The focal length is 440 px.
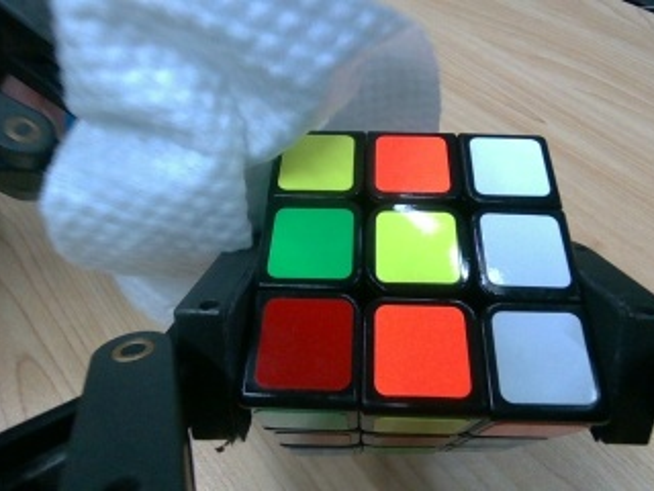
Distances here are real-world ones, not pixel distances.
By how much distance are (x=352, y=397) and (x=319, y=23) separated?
6.4cm

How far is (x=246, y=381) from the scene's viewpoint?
0.07 m

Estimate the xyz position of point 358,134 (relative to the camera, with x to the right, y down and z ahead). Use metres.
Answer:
(0.007, -0.023, 0.093)

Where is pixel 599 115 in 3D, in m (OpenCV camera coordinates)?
(0.168, -0.080, 0.260)

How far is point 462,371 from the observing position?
0.224 feet

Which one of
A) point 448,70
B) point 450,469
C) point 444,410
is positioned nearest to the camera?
point 444,410

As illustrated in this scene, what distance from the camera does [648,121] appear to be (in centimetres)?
25.6

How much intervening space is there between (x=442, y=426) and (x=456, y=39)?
0.31 meters

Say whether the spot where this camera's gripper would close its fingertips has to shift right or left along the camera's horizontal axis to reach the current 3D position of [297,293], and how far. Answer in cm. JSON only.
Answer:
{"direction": "left", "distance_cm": 2.2}

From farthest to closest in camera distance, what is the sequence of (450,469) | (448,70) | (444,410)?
(448,70), (450,469), (444,410)

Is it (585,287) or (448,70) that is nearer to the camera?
(585,287)

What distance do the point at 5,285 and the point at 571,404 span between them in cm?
22.1

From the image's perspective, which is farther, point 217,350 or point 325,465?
point 325,465

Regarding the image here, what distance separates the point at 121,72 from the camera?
7.8cm

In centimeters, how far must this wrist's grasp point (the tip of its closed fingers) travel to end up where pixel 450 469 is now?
8.0

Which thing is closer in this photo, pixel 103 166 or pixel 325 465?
pixel 103 166

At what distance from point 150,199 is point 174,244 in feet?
0.04

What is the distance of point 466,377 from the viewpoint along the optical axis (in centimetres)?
6.8

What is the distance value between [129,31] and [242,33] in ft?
0.06

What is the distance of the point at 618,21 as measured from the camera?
331 mm

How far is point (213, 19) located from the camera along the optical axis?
7.6cm

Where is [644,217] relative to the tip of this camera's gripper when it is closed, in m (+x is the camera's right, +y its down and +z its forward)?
(0.142, -0.022, 0.099)

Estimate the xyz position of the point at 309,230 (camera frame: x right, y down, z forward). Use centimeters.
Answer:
(-0.3, -0.3, 8.3)

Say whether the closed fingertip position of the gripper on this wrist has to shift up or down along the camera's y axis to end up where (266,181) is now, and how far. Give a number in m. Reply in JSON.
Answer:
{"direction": "up", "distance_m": 0.021}

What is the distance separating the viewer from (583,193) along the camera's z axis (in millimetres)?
222

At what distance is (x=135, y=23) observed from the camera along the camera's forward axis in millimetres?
75
